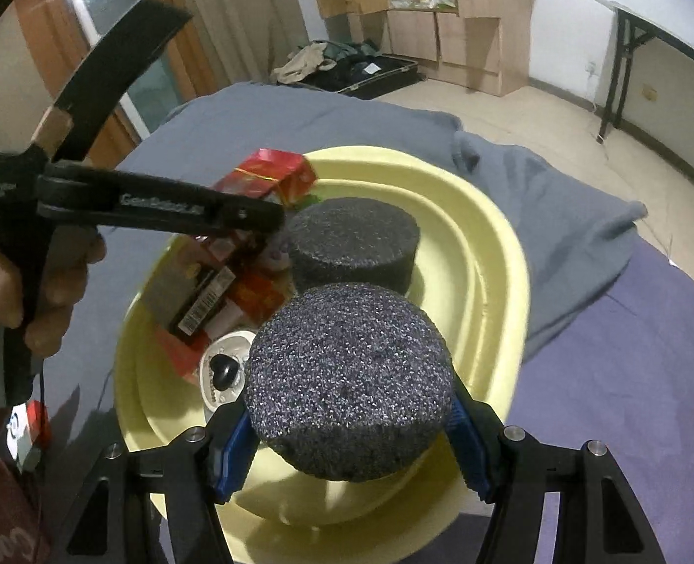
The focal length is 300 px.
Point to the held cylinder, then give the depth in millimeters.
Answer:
(350,392), 81 millimeters

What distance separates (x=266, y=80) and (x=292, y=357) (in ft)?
5.788

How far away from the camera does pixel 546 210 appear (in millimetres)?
180

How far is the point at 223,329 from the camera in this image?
17.2 centimetres

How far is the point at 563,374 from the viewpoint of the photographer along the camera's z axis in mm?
135

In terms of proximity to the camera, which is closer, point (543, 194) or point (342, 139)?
point (543, 194)

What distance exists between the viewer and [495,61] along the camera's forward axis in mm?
983

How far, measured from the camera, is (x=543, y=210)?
0.180 m

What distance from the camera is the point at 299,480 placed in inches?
5.22

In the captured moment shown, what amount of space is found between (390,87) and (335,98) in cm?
115.3

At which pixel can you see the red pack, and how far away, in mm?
(271, 176), 184 mm

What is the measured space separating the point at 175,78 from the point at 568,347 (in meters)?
1.857

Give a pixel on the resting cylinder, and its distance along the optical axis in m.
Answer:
(355, 245), 0.135 m

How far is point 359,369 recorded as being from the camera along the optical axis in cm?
8.5

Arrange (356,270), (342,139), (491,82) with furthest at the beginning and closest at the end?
(491,82), (342,139), (356,270)

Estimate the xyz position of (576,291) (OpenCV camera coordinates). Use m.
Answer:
(0.145, 0.004, 0.156)

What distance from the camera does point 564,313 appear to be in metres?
0.152

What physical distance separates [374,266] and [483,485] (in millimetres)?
91

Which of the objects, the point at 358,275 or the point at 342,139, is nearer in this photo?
the point at 358,275

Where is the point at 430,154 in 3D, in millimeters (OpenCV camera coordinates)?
(70, -108, 239)
